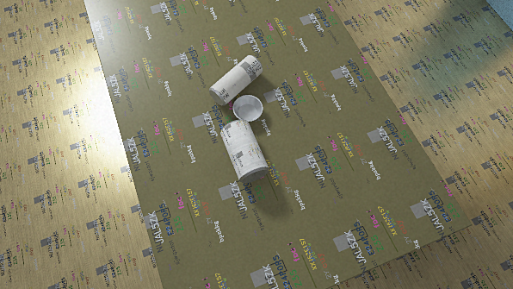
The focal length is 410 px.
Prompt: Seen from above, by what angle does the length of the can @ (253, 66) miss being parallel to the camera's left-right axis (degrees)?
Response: Around 47°.

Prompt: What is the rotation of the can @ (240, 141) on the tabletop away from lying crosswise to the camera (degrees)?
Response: Around 68°.

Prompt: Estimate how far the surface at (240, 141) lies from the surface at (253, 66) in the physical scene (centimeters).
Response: Around 20cm.

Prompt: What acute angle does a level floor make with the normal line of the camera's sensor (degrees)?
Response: Around 67°.

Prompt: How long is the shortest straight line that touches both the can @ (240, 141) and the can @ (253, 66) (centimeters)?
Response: Around 6cm.

